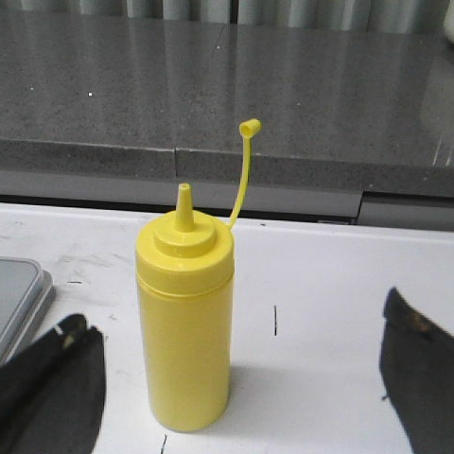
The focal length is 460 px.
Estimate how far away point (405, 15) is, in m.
1.008
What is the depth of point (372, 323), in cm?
45.2
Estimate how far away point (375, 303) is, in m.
0.473
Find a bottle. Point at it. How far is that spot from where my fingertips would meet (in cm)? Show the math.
Where the fingertips would meet: pixel (241, 344), depth ≈ 11.7 cm
Bottle: pixel (185, 248), depth ≈ 26.7 cm
Forward = object depth - fingertip depth = 26.7 - 11.7 = 15.0 cm
Right of the fingertips ≈ -2.8 cm
Down from the fingertips ≈ -1.4 cm
Distance = sqrt(forward^2 + right^2 + down^2) = sqrt(15.0^2 + (-2.8)^2 + (-1.4)^2) = 15.3 cm
